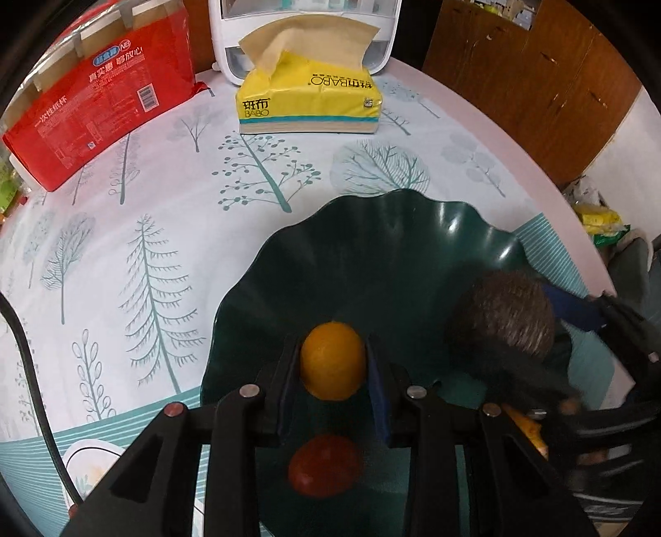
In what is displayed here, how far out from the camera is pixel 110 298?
0.138m

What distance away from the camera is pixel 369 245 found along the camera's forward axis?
15.4 centimetres

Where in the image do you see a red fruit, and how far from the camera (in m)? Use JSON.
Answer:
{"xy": [324, 465], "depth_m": 0.089}

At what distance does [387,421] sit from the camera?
68mm

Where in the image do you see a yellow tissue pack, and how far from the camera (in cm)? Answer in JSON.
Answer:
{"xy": [308, 103], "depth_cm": 18.7}

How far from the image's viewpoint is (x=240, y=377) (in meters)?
0.113

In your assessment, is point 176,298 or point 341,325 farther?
point 176,298

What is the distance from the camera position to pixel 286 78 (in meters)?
0.171

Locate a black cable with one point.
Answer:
[29,364]

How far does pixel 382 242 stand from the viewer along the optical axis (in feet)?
0.512

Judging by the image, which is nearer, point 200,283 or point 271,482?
point 271,482

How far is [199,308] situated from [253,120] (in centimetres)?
17.7

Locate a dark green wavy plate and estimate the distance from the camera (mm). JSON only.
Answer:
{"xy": [393, 248], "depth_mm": 157}

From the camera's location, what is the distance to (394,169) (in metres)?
0.205

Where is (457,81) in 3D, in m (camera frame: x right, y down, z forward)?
(0.886, -1.373, 1.186)

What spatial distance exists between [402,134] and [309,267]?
0.196m

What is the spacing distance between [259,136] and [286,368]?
0.721 ft

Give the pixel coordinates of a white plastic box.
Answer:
[219, 41]

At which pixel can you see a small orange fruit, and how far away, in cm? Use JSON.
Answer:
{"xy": [333, 362], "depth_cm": 10.2}

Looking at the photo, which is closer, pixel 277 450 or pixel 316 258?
pixel 277 450

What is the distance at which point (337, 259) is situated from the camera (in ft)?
0.490

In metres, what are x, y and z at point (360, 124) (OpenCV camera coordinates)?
(0.030, -0.149, 0.210)

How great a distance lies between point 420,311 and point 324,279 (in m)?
0.061
